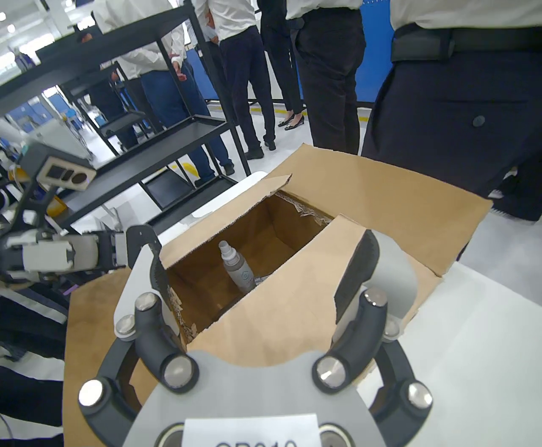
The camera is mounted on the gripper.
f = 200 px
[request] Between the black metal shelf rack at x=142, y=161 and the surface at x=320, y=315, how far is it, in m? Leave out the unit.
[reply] 0.749
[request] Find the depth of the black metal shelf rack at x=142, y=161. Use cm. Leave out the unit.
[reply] 68.5
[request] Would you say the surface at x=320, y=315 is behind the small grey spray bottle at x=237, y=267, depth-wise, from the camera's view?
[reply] no
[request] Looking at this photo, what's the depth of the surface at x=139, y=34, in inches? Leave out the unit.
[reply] 21.2
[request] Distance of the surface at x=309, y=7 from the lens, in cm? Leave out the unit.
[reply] 63.5
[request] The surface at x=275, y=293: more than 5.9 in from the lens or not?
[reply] yes
